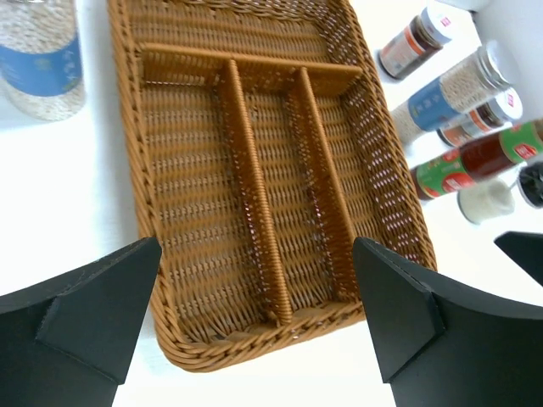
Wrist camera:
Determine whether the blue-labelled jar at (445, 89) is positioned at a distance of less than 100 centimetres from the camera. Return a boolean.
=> true
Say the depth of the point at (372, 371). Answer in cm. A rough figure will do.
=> 36 centimetres
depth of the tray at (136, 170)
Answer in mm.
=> 254 millimetres
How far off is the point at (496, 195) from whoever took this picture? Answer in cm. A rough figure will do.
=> 45 centimetres
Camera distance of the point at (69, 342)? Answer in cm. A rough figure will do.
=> 8 centimetres
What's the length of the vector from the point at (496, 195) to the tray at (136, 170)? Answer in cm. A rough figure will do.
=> 46 centimetres
